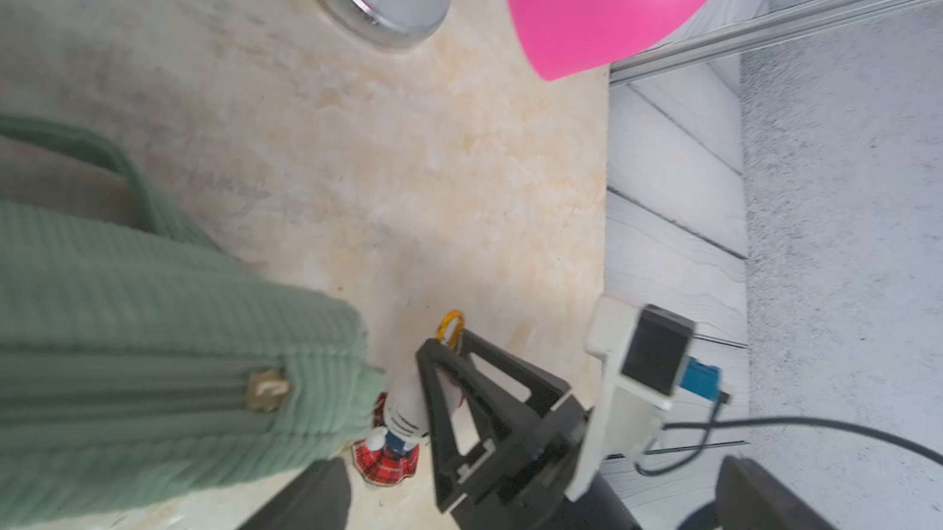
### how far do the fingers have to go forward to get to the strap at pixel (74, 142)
4.0 in.

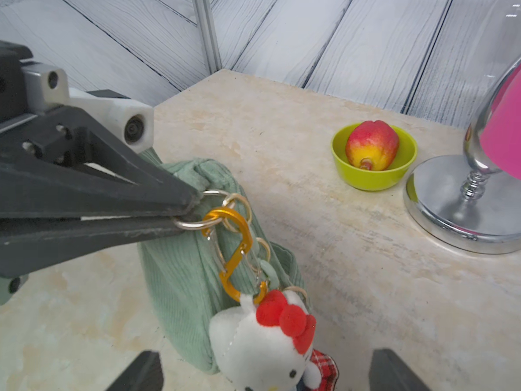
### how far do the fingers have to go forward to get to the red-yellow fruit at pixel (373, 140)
11.7 in.

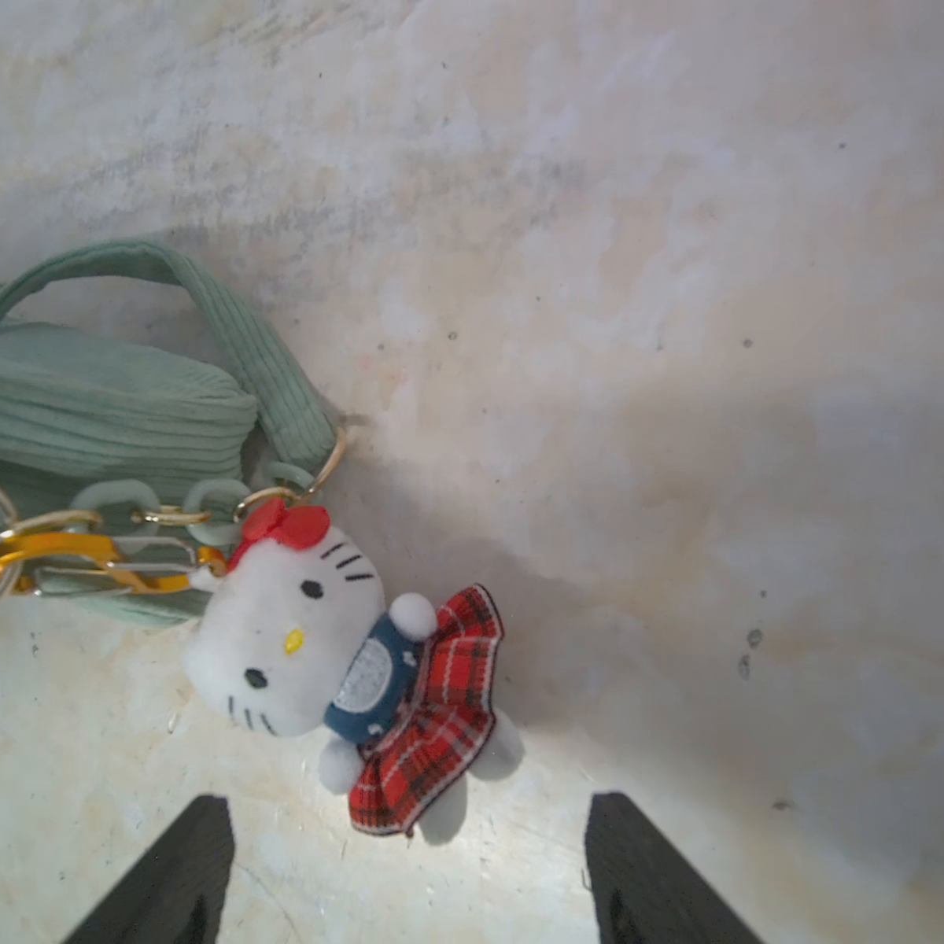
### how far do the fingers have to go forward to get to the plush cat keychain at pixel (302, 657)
1.3 in.

